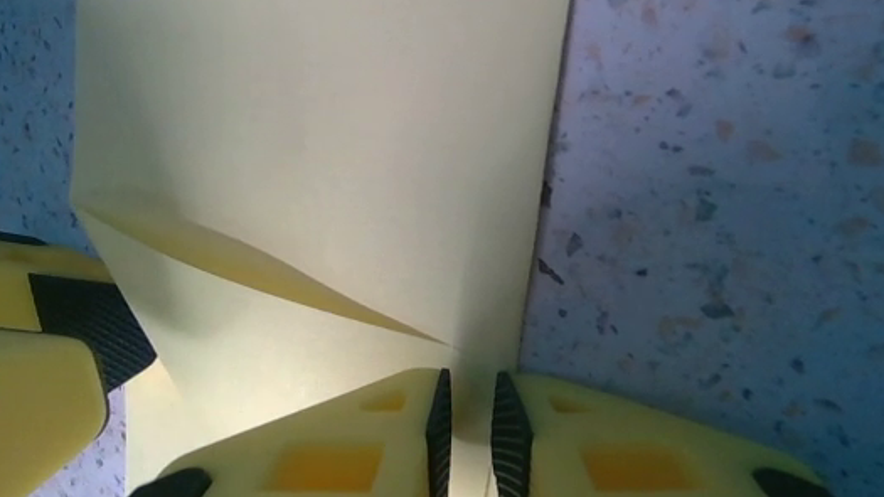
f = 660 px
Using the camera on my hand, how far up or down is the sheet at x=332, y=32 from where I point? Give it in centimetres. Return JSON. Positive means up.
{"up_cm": 4.6}
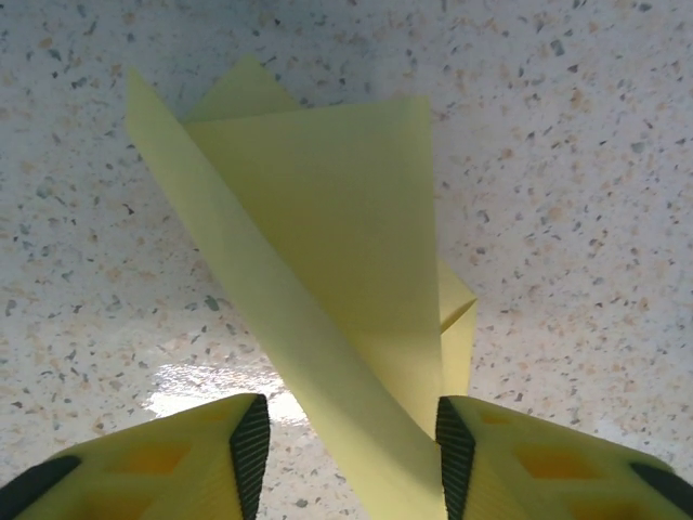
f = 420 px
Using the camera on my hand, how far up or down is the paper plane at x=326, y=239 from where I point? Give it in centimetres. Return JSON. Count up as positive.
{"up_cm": 2.5}
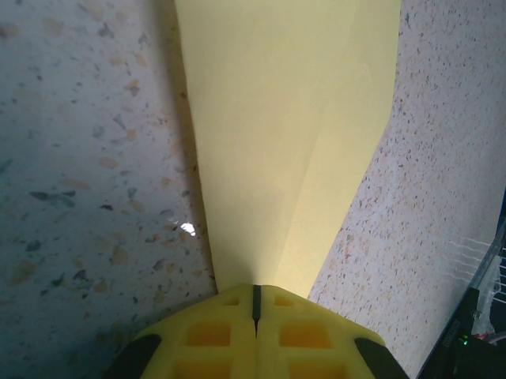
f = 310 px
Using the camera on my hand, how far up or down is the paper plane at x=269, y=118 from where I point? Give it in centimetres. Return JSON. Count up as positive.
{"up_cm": 5.2}
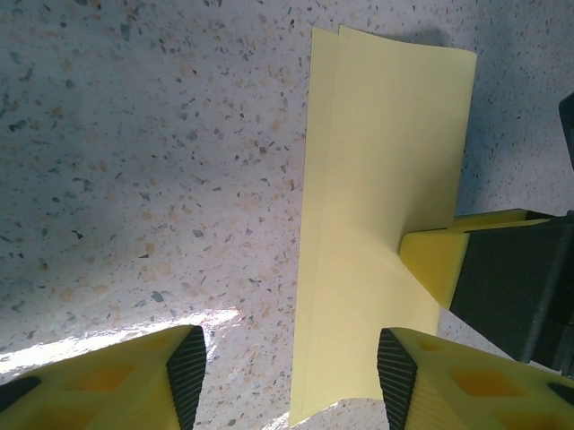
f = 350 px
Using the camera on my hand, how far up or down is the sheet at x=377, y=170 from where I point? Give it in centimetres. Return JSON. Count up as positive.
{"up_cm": 1.2}
